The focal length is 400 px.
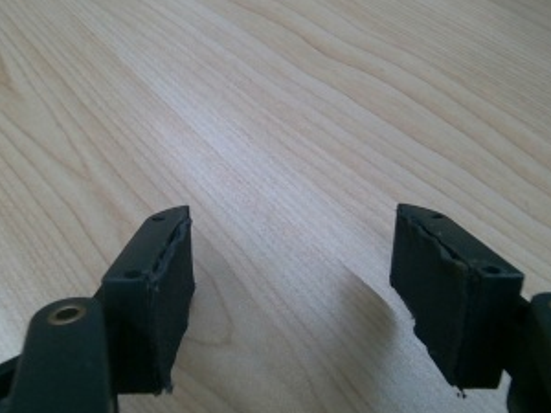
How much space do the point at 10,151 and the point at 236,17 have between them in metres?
0.109

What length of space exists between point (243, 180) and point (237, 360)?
5.6 cm

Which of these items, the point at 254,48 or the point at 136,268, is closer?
the point at 136,268

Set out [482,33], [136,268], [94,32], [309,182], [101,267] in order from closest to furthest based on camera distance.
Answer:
[136,268] < [101,267] < [309,182] < [94,32] < [482,33]

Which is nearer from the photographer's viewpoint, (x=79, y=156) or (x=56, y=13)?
(x=79, y=156)

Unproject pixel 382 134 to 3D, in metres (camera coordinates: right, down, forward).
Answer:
(0.040, -0.027, 0.150)

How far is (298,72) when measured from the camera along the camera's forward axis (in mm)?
163

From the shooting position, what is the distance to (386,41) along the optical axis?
7.19 inches

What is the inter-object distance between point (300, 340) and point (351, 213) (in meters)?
0.044

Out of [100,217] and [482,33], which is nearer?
[100,217]

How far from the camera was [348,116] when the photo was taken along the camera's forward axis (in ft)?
0.502

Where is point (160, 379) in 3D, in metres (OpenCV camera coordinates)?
(-0.019, 0.029, 0.067)

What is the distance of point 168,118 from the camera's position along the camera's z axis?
0.141 meters

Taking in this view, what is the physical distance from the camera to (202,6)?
0.588 ft

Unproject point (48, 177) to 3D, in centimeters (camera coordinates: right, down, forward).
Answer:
(-7.1, -0.9, 12.1)

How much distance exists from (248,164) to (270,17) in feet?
0.283

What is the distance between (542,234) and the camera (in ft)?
0.444

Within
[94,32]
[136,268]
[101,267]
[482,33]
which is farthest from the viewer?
[482,33]

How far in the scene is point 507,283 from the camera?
6.7 centimetres

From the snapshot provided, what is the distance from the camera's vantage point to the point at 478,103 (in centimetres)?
16.8

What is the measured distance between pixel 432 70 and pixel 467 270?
0.132 m

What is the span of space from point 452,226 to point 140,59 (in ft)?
0.429

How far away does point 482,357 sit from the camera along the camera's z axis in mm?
72
